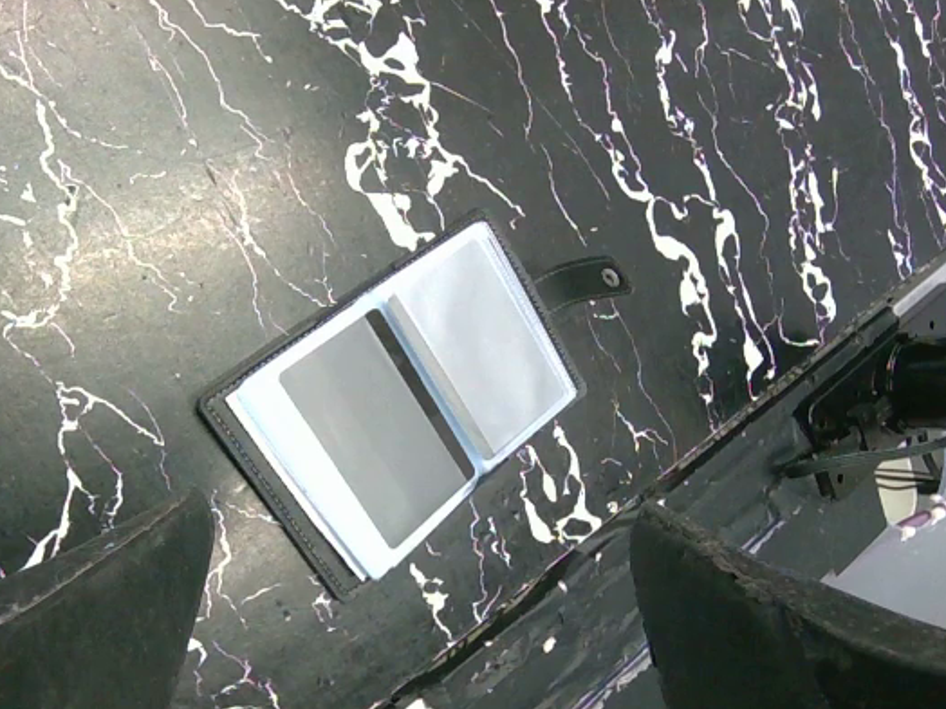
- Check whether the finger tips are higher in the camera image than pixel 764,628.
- Yes.
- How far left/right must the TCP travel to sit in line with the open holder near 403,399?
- Looks like 0.3 inches to the left.
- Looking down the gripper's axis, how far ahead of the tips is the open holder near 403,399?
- The open holder near 403,399: 4.5 inches.
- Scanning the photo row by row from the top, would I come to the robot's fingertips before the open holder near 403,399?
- No.
